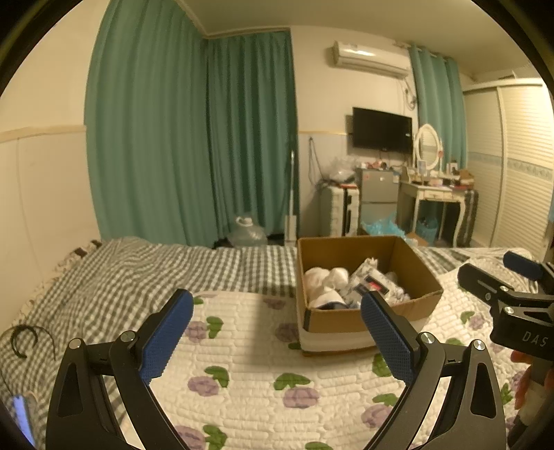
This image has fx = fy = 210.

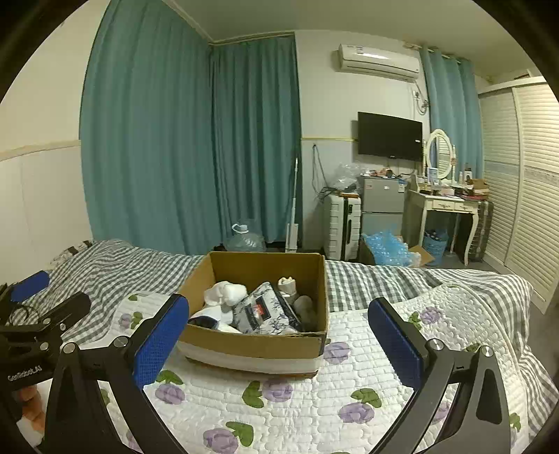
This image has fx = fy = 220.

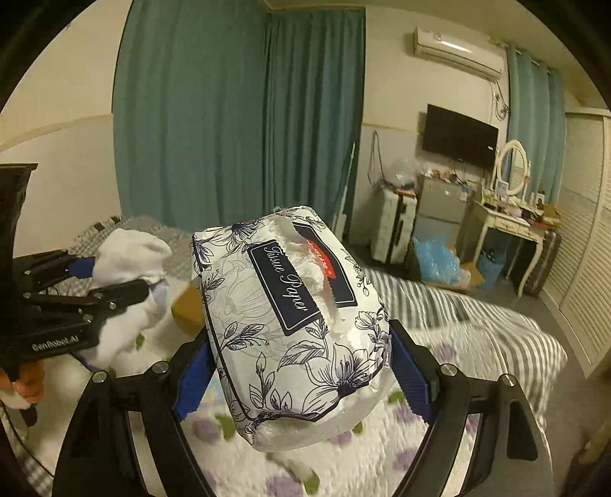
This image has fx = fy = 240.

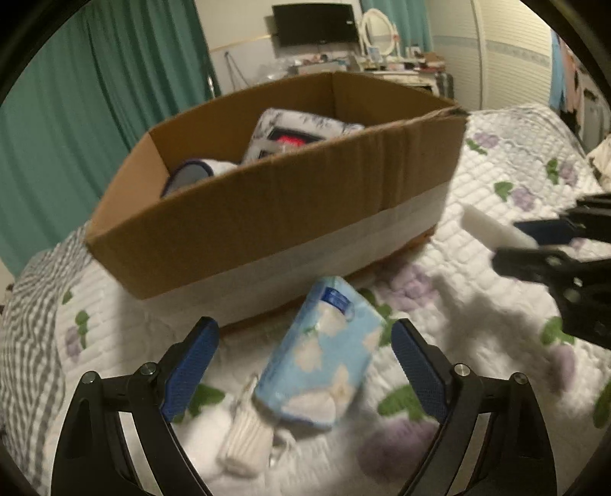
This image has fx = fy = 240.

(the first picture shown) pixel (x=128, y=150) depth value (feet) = 3
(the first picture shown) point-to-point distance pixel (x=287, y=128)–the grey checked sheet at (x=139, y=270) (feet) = 6
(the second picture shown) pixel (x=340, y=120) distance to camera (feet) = 6
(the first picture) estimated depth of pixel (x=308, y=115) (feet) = 6
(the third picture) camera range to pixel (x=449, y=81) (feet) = 4
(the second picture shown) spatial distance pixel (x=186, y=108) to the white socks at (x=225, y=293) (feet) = 6
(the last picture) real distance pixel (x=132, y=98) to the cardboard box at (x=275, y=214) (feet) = 7
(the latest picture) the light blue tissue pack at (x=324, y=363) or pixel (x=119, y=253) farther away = light blue tissue pack at (x=324, y=363)
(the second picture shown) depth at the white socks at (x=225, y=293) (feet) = 1
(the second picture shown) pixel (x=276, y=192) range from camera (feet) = 7
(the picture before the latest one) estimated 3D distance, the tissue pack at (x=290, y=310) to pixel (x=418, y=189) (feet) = 6
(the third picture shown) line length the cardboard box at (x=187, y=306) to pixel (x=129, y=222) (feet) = 2
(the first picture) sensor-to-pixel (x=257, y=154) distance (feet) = 7
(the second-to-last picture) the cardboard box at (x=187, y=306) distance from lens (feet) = 1
